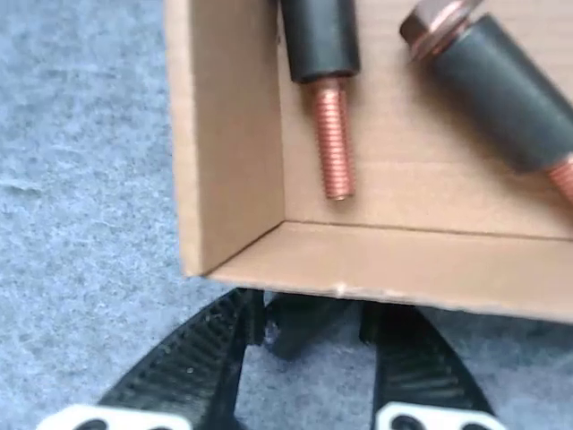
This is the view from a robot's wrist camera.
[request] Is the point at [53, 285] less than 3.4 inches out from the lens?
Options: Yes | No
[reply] No
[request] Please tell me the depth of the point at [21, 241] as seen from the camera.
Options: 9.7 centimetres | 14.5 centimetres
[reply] 14.5 centimetres
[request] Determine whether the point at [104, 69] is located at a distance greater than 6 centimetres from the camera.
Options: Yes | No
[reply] Yes
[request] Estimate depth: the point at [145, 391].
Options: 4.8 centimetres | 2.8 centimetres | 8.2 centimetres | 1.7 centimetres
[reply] 8.2 centimetres
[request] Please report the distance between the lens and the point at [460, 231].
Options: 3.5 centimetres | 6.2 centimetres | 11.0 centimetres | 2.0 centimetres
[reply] 11.0 centimetres
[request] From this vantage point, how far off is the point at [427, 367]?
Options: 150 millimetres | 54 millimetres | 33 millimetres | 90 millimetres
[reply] 90 millimetres
